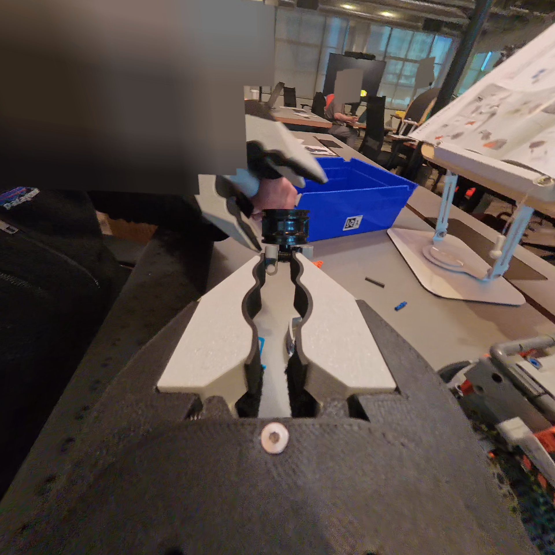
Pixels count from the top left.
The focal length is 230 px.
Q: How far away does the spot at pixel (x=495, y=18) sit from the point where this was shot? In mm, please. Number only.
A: 4658
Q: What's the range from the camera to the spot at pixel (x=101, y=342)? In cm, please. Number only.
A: 22.7
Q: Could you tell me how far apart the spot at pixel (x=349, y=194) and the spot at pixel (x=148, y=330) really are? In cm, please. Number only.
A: 36.5
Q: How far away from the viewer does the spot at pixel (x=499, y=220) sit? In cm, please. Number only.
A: 205.5
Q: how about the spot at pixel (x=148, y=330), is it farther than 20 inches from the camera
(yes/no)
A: no
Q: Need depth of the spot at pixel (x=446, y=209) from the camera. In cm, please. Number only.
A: 45.9
